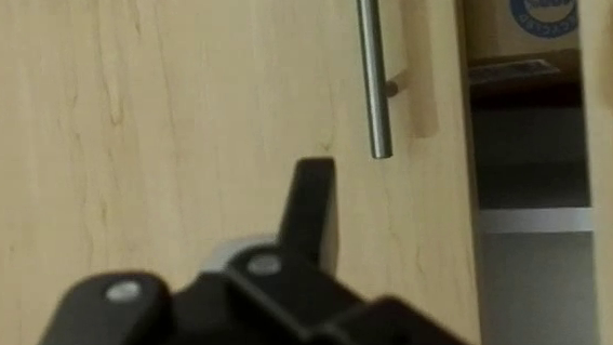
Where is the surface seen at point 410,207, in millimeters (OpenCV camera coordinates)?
(61, 20, 465)

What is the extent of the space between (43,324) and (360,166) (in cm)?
25.8

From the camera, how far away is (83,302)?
0.11 metres

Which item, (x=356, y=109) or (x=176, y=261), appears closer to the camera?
(x=356, y=109)

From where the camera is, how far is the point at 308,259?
124 mm

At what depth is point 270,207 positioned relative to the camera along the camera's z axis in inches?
19.73

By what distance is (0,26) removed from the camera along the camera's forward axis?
1.844ft

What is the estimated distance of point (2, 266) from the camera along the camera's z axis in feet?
1.93

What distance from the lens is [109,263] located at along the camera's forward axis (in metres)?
0.55

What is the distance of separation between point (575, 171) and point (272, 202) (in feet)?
0.85

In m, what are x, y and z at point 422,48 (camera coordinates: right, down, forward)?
(0.067, -0.072, 0.450)

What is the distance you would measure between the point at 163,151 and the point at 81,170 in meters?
0.06

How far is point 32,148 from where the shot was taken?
56.4 cm

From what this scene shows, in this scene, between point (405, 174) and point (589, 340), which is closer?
point (405, 174)

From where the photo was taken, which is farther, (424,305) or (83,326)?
(424,305)

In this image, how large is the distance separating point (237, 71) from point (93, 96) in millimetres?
105

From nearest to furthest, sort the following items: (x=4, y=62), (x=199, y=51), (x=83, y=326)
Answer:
(x=83, y=326)
(x=199, y=51)
(x=4, y=62)

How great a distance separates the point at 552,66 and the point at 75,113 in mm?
314

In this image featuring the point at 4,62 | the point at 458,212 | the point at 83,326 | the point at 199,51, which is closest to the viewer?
the point at 83,326

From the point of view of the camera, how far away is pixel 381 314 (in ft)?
0.32

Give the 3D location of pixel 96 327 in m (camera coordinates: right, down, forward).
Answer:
(-0.026, 0.019, 0.105)

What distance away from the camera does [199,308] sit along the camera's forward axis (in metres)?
0.12

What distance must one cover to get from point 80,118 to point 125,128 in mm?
35
